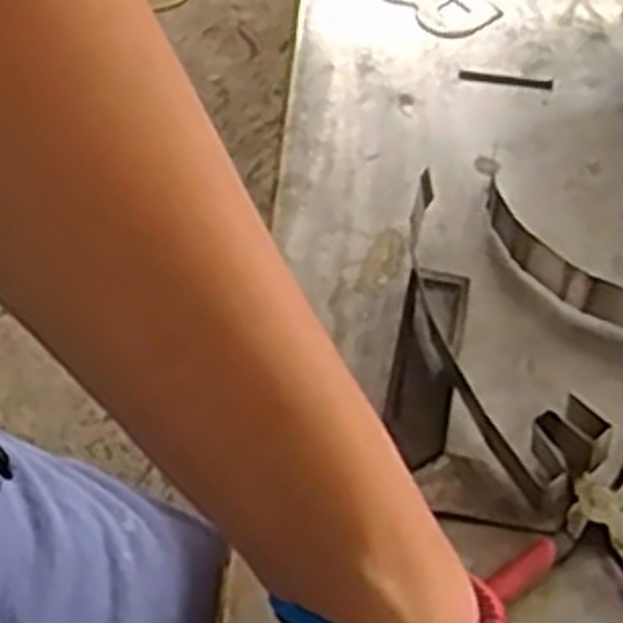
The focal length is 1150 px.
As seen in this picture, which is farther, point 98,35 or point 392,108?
point 392,108

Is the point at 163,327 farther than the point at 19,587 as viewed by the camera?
No

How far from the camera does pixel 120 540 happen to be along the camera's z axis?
1.476 feet

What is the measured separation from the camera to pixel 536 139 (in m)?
0.570

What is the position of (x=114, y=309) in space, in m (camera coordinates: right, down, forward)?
(-0.052, -0.001, 0.309)

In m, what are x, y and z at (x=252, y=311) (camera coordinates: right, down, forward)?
(-0.015, 0.000, 0.306)

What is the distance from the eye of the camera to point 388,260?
529 millimetres

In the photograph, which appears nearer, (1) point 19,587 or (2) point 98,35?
(2) point 98,35

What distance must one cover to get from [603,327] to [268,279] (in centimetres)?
24.2

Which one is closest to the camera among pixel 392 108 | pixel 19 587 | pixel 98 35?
pixel 98 35

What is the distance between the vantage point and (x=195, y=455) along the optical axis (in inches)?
12.32

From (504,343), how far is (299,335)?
0.687ft

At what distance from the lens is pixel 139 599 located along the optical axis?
0.438 m

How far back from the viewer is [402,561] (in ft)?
0.963

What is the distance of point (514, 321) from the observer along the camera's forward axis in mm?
514

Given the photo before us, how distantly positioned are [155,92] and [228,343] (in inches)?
2.72

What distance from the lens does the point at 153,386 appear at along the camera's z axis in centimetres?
31.2

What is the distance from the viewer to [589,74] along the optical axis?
0.605 meters

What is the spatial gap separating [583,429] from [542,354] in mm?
65

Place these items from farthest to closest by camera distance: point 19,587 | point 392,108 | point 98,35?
point 392,108
point 19,587
point 98,35

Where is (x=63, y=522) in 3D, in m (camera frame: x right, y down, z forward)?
(-0.091, 0.077, 0.437)

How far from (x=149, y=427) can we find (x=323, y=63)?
334 millimetres

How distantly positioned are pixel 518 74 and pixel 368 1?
10.7 cm
